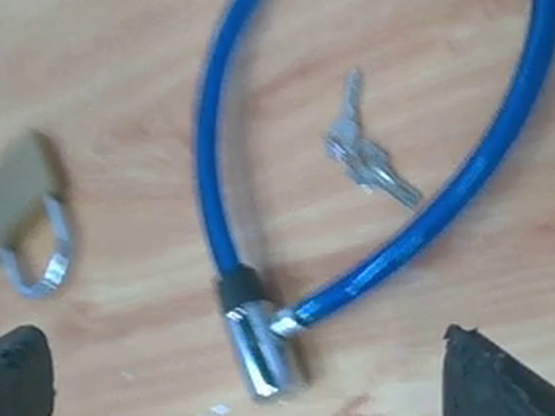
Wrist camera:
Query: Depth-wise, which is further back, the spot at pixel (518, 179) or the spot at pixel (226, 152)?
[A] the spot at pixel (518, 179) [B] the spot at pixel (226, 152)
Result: [B]
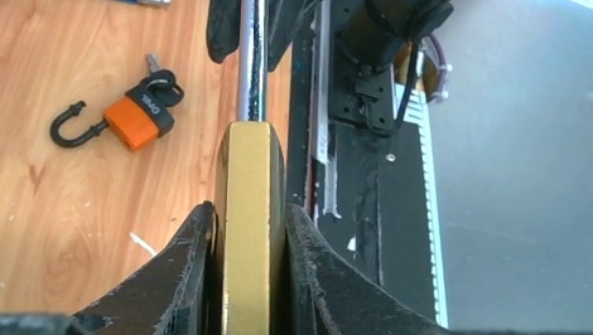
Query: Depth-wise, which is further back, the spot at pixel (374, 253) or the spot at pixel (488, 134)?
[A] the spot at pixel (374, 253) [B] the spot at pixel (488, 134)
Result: [B]
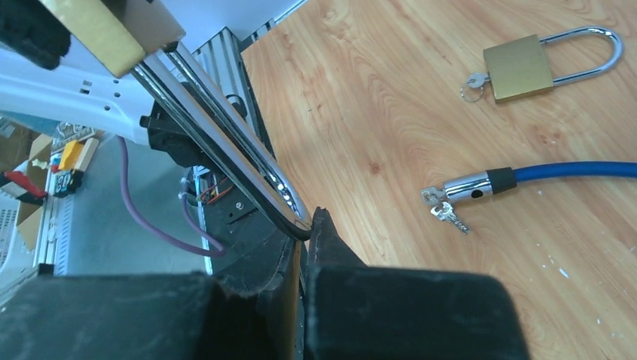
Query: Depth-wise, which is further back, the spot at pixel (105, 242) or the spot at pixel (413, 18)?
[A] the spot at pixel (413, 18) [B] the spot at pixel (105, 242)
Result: [B]
